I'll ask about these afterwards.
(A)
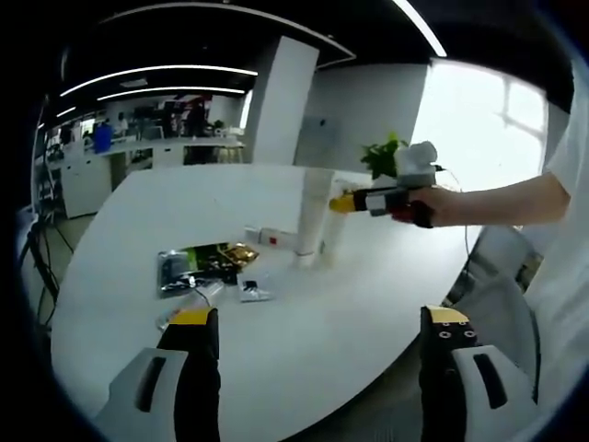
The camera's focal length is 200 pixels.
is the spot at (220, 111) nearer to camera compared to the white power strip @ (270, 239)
no
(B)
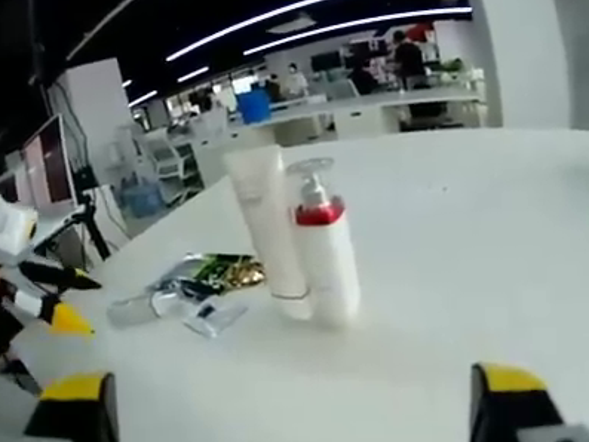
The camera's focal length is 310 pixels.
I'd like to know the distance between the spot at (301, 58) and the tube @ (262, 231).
591.7 cm
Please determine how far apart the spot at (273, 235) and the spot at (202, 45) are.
587.7 cm
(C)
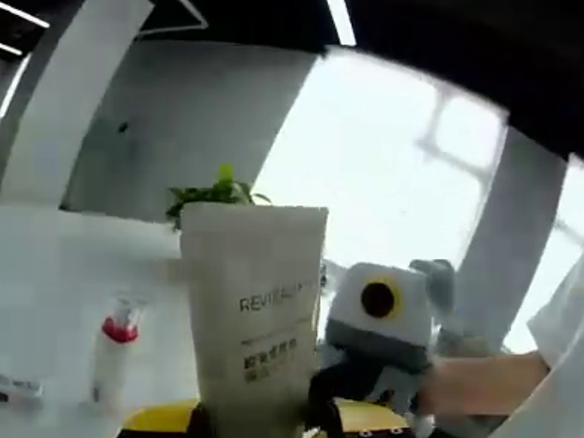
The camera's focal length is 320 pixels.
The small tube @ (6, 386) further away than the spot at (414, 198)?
no
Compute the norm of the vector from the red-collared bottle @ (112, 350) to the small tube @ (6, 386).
14.9 cm
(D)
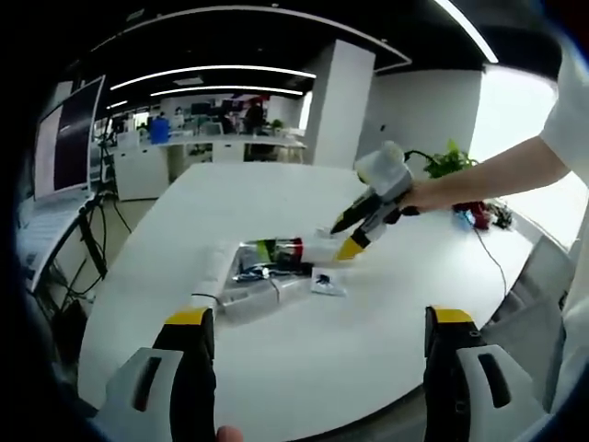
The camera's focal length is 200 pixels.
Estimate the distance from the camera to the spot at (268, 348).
20.1 cm
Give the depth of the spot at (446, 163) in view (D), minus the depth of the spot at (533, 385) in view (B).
77.8 cm
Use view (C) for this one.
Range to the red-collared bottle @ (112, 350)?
28.8 cm
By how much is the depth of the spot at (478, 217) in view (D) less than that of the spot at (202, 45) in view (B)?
414.4 cm
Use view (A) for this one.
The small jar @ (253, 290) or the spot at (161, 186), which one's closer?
the small jar @ (253, 290)
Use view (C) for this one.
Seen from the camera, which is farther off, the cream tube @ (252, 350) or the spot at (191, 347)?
the spot at (191, 347)
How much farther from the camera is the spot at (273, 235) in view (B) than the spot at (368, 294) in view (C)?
8.6 cm
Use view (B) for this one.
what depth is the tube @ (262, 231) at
28.8 cm
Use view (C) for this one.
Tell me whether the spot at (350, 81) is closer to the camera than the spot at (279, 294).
no
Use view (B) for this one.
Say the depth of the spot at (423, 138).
93.3 cm
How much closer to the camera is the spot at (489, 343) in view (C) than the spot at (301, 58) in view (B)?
349.8 cm
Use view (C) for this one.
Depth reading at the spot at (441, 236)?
213.8 cm
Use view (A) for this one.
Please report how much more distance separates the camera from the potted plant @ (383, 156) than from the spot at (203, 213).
51.1 cm
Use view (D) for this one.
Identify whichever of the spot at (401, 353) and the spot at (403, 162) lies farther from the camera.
the spot at (403, 162)
